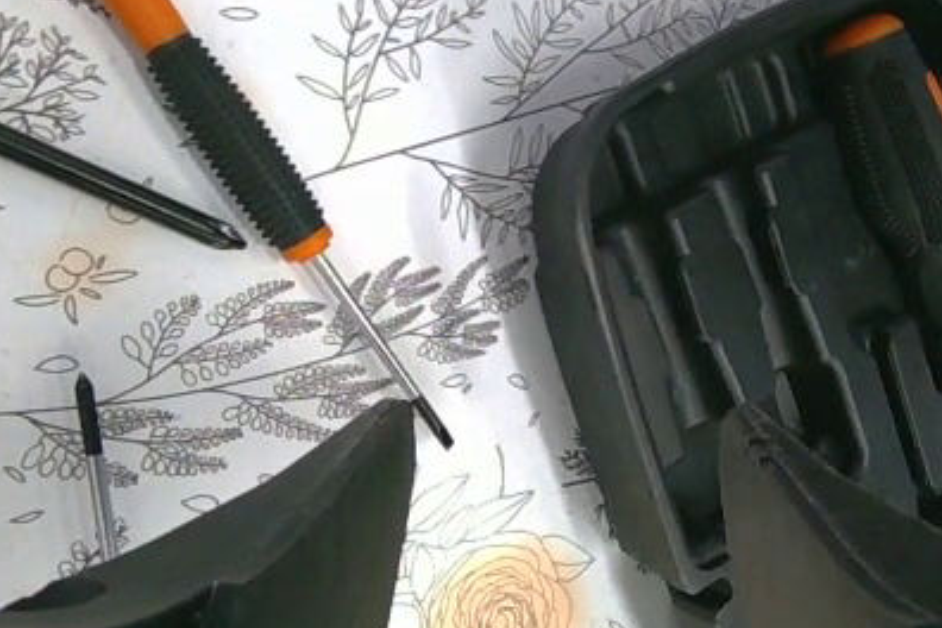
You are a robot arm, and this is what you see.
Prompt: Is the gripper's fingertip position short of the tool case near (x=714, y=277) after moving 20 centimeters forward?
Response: nope

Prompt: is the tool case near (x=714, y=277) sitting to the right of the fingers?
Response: yep

